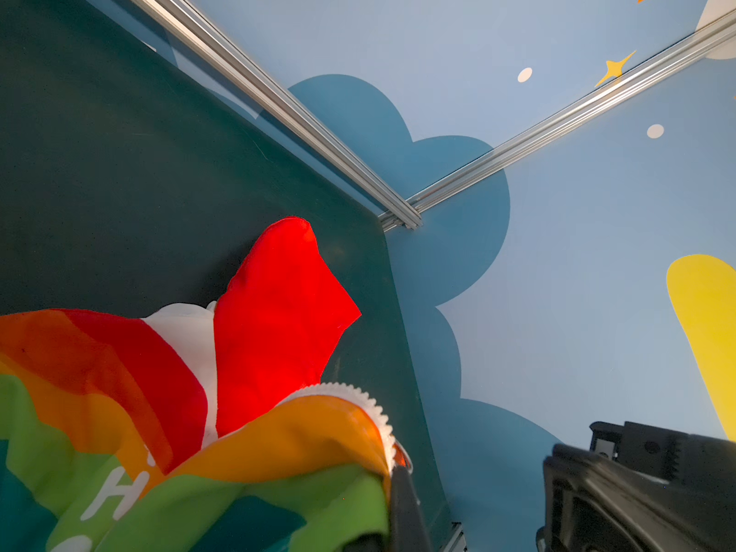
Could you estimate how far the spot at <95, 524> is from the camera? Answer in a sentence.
The spot at <95, 524> is at a depth of 17.4 cm.
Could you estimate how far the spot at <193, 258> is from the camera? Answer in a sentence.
The spot at <193, 258> is at a depth of 34.8 cm.
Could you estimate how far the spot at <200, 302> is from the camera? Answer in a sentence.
The spot at <200, 302> is at a depth of 33.5 cm.
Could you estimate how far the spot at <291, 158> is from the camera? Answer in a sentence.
The spot at <291, 158> is at a depth of 56.6 cm.
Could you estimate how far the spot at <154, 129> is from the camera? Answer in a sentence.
The spot at <154, 129> is at a depth of 36.6 cm.
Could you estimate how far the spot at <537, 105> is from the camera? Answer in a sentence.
The spot at <537, 105> is at a depth of 58.1 cm.
